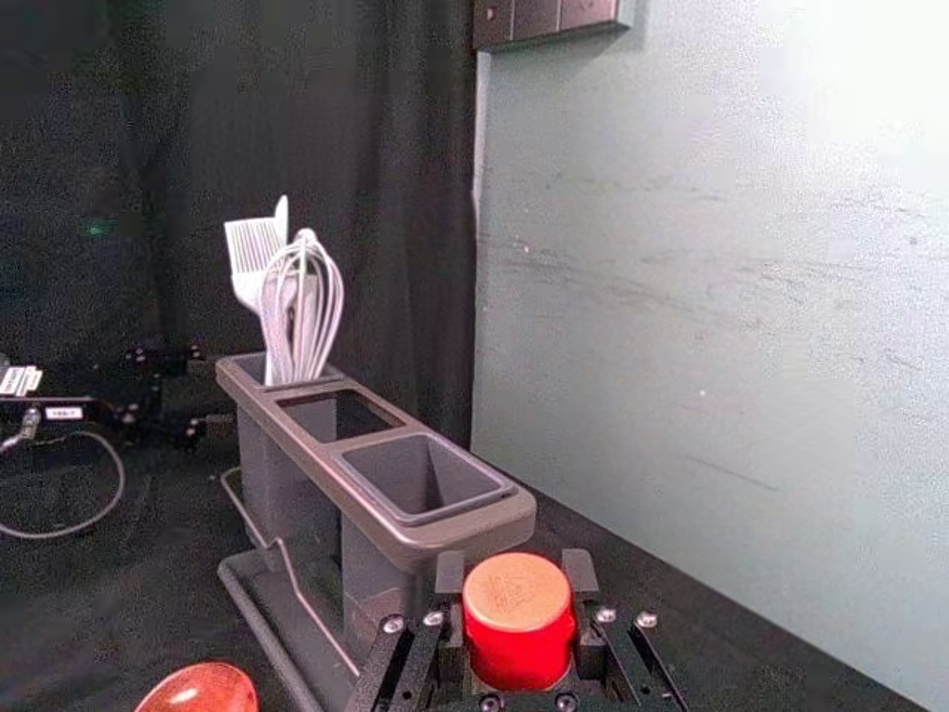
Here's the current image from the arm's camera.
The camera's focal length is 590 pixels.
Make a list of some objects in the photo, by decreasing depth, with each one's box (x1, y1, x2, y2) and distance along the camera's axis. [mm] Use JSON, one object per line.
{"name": "white whisk", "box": [259, 228, 344, 386], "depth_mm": 335}
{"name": "gray utensil holder", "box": [216, 355, 535, 659], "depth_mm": 240}

